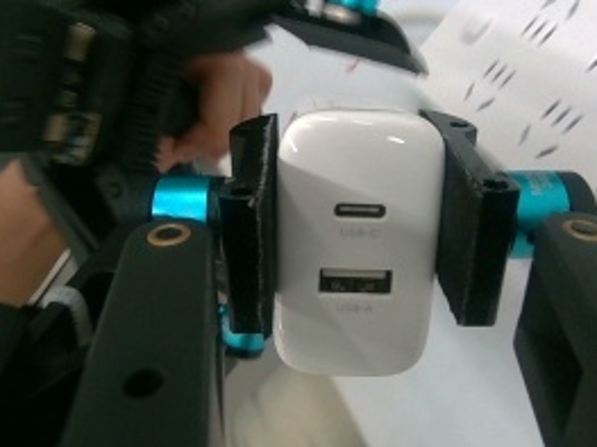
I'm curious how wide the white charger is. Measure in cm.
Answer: 3
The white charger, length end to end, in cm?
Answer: 5
